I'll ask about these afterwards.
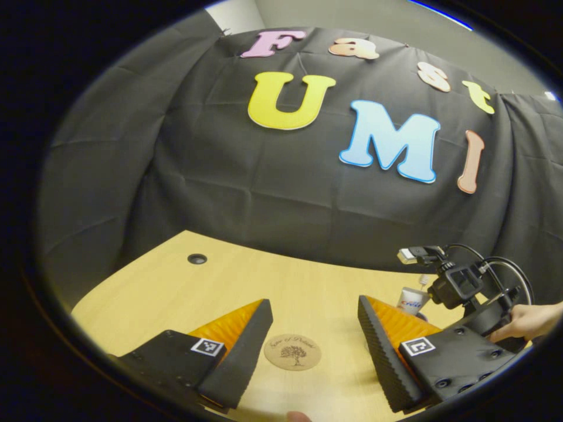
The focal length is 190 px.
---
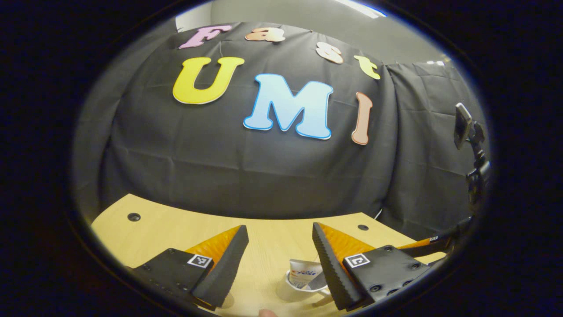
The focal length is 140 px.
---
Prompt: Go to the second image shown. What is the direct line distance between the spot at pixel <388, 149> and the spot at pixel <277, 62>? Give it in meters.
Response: About 1.028m

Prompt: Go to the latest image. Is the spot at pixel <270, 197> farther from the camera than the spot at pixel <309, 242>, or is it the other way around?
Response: The spot at pixel <270, 197>

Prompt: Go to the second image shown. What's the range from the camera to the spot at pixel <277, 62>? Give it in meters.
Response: About 0.639m

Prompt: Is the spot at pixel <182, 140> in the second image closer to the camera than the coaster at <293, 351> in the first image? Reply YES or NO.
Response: NO

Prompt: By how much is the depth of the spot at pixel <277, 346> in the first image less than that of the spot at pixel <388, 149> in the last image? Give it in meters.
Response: 0.586m

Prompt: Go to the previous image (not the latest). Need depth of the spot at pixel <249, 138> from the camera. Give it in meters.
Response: About 0.745m

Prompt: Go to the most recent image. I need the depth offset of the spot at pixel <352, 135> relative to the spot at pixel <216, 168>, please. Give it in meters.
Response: About 0.155m

